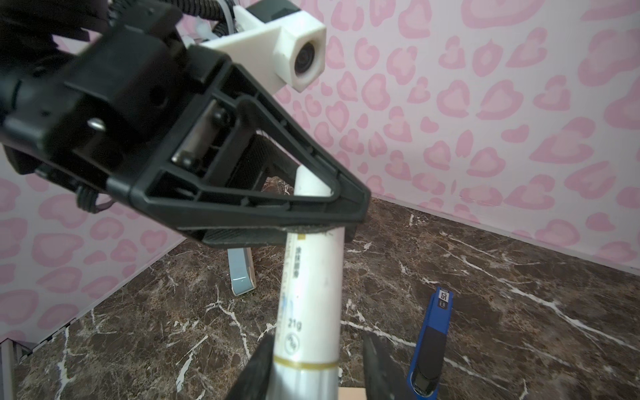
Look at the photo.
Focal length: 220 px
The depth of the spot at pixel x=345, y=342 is 35 cm.
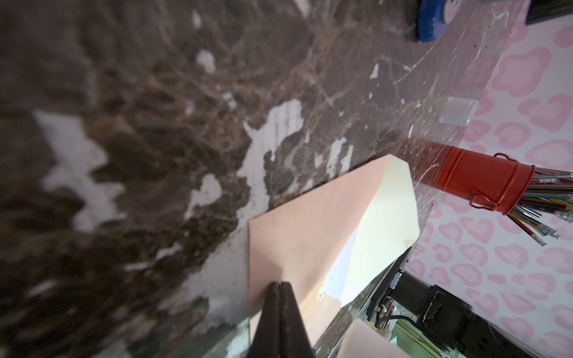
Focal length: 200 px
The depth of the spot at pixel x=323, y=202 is 10 cm.
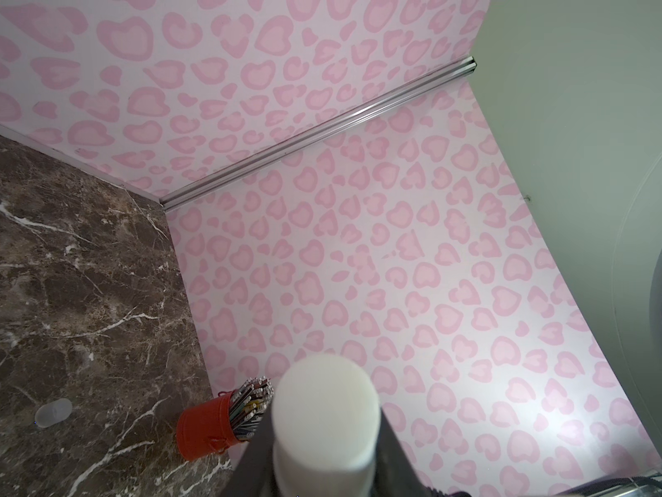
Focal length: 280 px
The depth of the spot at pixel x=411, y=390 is 72 cm.
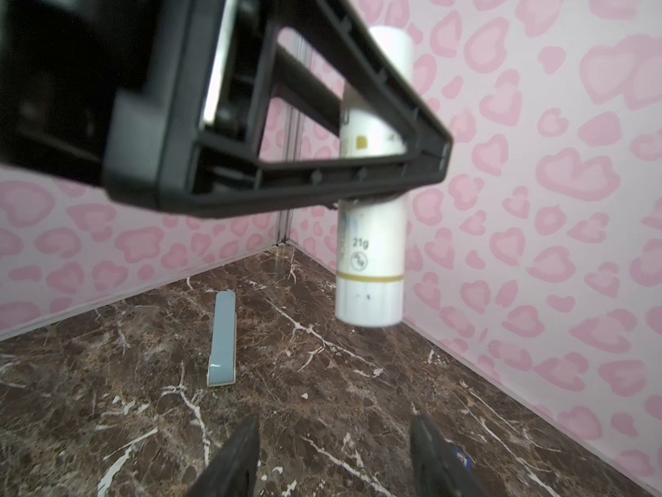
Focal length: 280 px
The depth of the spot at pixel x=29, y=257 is 47 cm.
